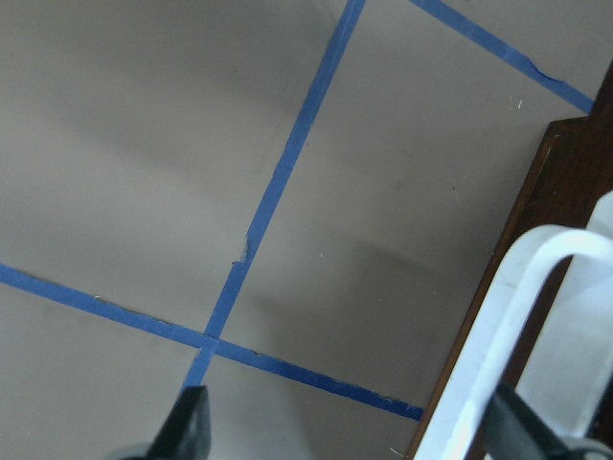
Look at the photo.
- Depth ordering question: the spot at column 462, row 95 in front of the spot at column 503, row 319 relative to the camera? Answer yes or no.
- No.
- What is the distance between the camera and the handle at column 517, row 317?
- 0.147 m.
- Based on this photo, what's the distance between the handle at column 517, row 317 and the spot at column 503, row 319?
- 0.005 m.
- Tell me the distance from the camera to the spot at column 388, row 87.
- 0.273 m.
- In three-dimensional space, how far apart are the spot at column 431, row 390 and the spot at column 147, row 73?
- 0.275 m.
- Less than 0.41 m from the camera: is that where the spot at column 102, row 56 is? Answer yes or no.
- Yes.
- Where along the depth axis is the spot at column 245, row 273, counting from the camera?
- 0.272 m.
